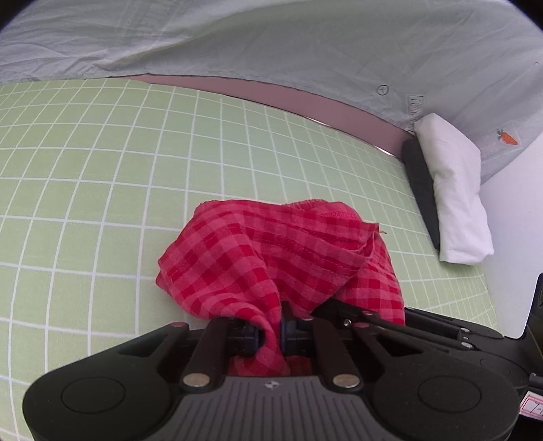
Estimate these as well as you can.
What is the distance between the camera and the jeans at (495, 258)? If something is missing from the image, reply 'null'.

null

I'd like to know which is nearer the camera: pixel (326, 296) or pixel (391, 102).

Pixel (326, 296)

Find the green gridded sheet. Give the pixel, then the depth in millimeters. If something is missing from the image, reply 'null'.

(102, 170), 223 mm

